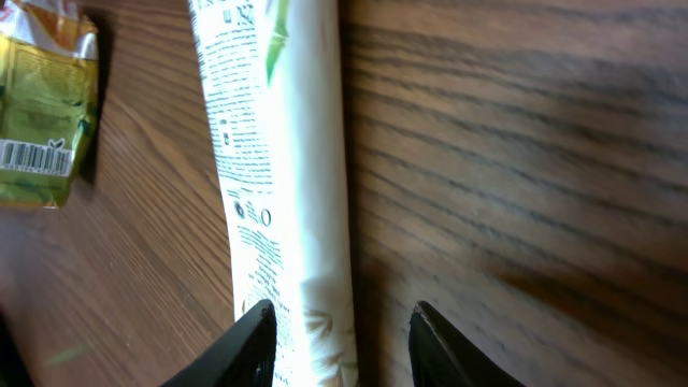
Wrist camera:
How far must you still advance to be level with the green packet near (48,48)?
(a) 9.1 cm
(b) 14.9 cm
b
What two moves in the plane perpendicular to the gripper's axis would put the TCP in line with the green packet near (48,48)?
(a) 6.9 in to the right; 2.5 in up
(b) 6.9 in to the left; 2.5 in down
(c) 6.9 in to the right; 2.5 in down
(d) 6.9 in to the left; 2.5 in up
d
